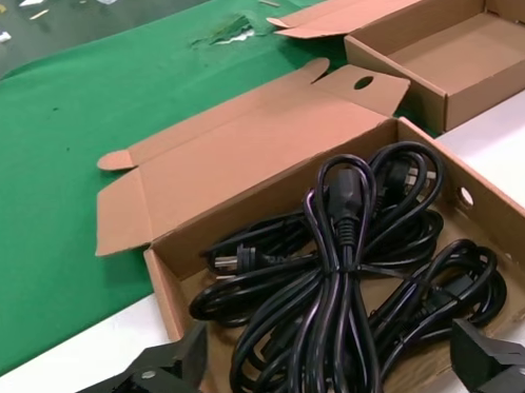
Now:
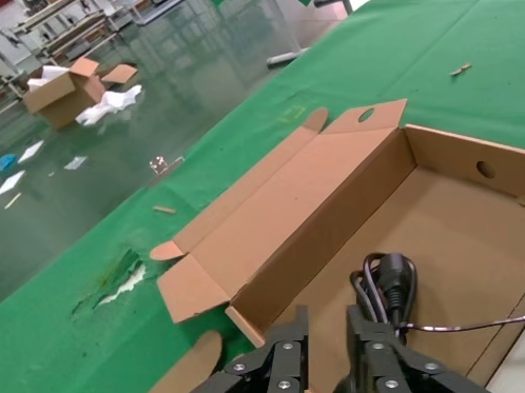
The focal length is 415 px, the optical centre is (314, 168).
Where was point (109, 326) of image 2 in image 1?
[226, 54]
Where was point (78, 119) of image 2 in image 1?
out of view
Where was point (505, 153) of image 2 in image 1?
out of view
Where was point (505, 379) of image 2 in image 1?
[513, 101]
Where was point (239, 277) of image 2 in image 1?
[353, 26]
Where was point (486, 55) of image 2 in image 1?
out of view
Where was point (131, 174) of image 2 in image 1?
hidden
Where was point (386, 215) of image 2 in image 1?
[453, 31]
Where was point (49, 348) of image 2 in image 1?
[174, 58]
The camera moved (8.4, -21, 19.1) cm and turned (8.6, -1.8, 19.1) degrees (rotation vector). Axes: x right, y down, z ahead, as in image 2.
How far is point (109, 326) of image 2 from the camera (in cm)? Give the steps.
Match in image 1: (226, 54)
Lens distortion: small
Without the rotation = (226, 54) rotated by (-8.6, 1.8, -19.1) degrees = (220, 150)
Parallax in y = 150 - 326 = -176 px
Pixels from centre = 150 - 168 = -18 px
Depth = (focal length * move down - pixels from centre * move ahead) / parallax = (415 * (-21) - (-18) * 19.1) / (-176) = (-8715 - (-343.8)) / (-176) = -8371.2 / (-176) = 47.6 cm
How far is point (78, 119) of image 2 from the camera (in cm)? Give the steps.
Match in image 1: out of view, so can't triangulate
Estimated depth: about 385.6 cm
